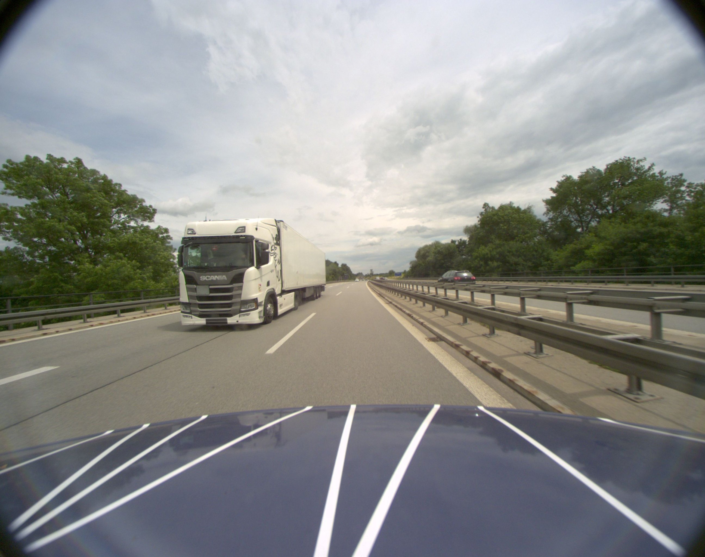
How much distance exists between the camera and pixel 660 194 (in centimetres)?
4884

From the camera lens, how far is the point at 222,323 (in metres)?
7.57

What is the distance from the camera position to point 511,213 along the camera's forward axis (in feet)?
177

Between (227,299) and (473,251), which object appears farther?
(473,251)

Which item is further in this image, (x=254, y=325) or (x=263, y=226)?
(x=263, y=226)

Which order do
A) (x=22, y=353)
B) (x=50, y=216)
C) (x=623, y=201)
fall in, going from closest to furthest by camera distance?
(x=22, y=353) < (x=50, y=216) < (x=623, y=201)

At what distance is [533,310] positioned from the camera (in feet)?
24.4

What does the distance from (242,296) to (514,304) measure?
30.3 ft

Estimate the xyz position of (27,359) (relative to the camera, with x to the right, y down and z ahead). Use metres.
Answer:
(-7.45, 1.77, 5.64)

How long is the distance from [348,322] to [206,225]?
19.2ft

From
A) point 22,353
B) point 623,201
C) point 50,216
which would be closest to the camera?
point 22,353

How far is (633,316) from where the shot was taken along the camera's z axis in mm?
3947

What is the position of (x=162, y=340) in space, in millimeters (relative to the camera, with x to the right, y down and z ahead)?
(-5522, 1706, 7140)

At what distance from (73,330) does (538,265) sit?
6636 cm

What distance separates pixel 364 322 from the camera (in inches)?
359

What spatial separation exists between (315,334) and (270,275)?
116 inches

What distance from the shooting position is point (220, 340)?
7126mm

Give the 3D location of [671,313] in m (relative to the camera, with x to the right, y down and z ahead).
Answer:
(4.01, 0.40, 3.12)

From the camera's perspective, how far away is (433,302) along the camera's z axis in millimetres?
7830

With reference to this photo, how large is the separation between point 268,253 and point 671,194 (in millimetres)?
69848

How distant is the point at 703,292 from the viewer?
38.8 feet

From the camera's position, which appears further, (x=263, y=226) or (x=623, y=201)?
(x=623, y=201)

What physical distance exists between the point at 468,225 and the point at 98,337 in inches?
3140
